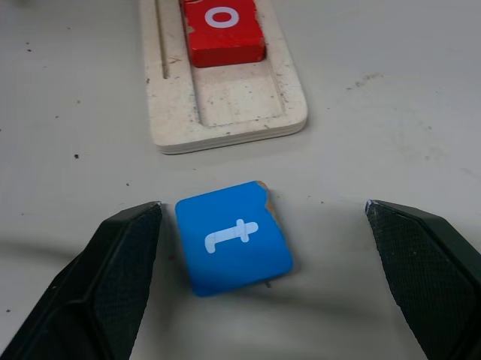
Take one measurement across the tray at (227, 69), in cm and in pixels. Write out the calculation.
Physical size ≈ 6.0 cm
Edge pixels: (147, 78), (293, 63)
Size in the image = √((293 − 147)² + (78 − 63)²) = 147 px
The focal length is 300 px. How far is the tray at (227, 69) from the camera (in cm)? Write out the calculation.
Depth = focal length × physical size / size in the image = 300 × 6.0 / 147 = 12.2 cm
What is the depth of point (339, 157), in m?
0.109
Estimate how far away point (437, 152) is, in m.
0.110
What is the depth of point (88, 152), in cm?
11.1
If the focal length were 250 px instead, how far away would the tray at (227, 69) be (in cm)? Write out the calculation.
Depth = focal length × physical size / size in the image = 250 × 6.0 / 147 = 10.2 cm
